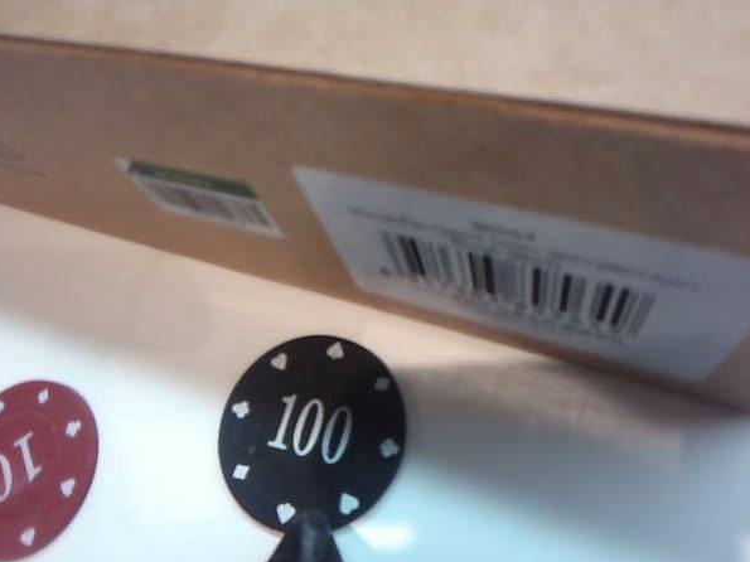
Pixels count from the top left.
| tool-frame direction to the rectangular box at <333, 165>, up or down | up |
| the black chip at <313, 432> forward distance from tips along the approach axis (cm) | 2 |
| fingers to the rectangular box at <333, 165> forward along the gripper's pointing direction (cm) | 1 |
